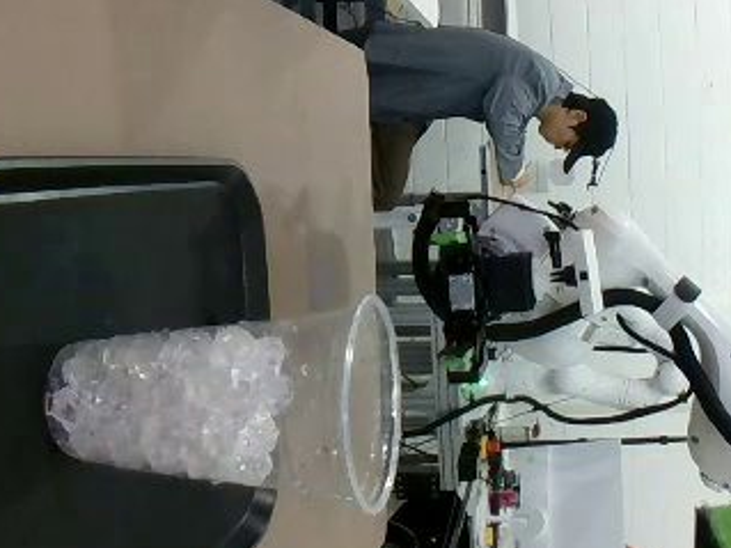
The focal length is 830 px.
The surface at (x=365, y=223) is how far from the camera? roughly 91.4 centimeters
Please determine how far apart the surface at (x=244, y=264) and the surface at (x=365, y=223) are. roughly 35.1 centimeters
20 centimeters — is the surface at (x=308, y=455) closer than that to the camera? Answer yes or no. no
